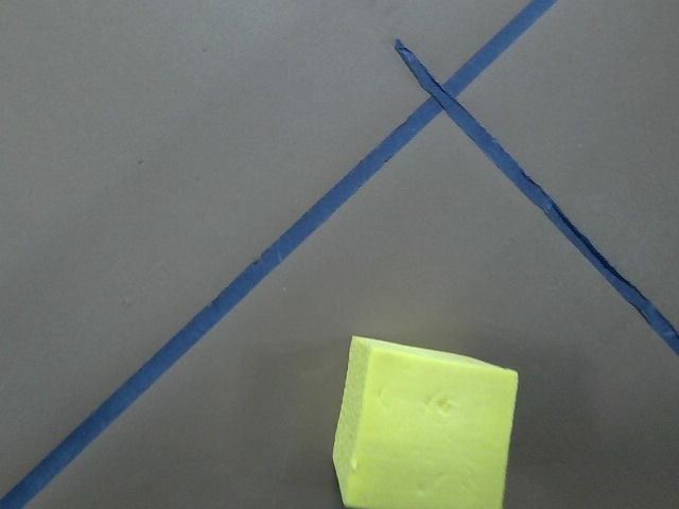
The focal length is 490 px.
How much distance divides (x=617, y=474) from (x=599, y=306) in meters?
0.086

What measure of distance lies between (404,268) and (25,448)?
19.6 centimetres

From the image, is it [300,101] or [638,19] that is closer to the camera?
[300,101]

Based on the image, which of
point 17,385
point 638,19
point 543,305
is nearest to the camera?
point 17,385

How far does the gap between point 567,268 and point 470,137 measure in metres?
0.086

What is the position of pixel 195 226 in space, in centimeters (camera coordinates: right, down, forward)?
(-7.0, -1.5, 24.1)

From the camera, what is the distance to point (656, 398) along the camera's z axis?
0.257 metres

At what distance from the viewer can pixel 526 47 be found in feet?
0.883

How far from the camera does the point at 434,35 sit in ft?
0.869

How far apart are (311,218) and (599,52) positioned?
187 mm

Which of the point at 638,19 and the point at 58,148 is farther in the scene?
the point at 638,19

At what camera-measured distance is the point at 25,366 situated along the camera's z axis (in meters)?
0.227

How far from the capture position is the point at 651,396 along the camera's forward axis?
0.257 meters

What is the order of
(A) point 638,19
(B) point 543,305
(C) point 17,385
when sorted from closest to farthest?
1. (C) point 17,385
2. (B) point 543,305
3. (A) point 638,19

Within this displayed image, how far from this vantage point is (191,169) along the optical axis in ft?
0.799

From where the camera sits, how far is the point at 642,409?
25.6 centimetres

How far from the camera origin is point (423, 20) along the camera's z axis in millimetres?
265

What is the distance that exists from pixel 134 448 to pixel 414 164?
193 mm

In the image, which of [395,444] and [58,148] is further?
[58,148]

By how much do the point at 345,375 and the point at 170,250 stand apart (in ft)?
0.343

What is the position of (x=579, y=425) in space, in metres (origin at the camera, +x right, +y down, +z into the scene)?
(0.122, 0.086, 0.252)

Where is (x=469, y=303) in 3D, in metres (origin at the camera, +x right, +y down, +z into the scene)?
(0.066, 0.024, 0.252)

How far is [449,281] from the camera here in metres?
0.252
